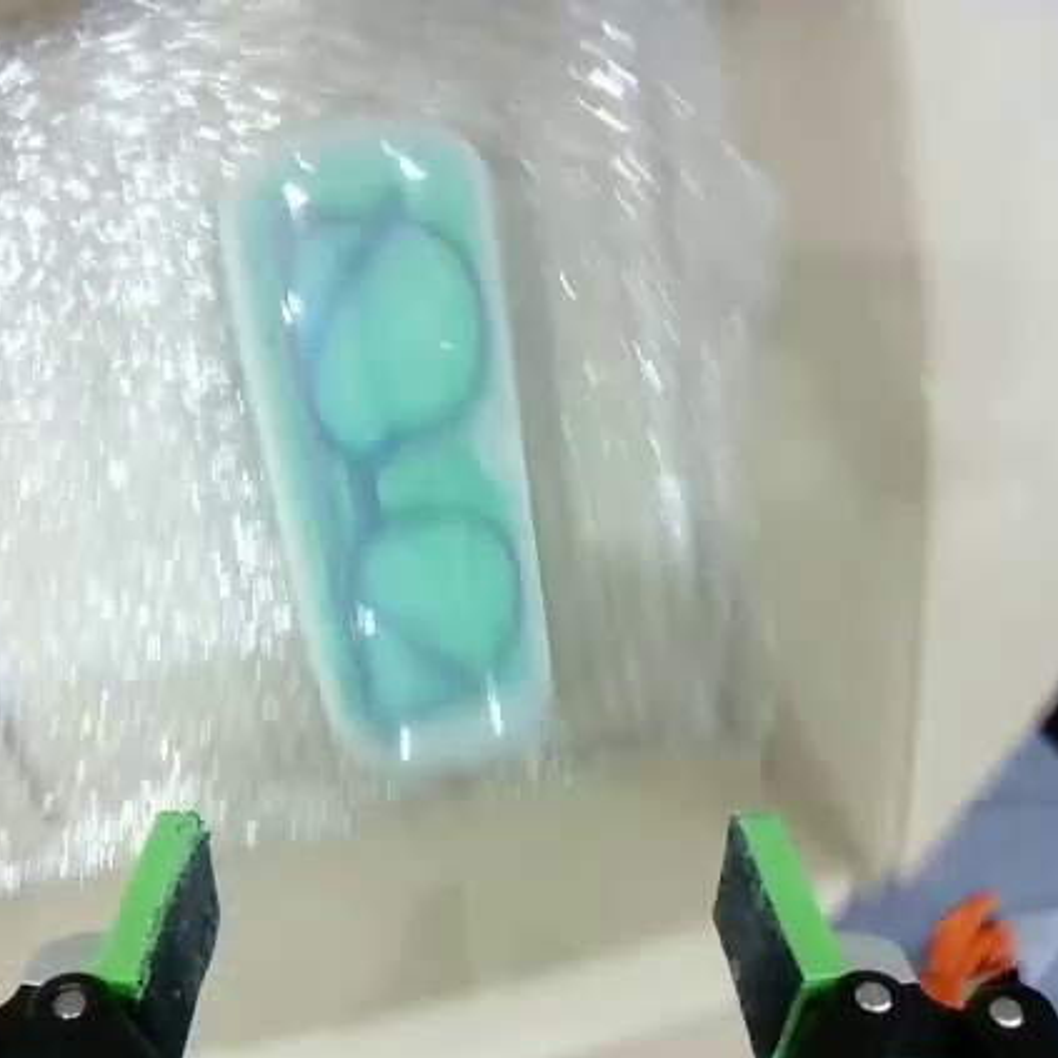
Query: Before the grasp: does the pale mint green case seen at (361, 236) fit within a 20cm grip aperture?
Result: Yes
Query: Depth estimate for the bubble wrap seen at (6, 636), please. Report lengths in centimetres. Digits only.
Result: 25.0
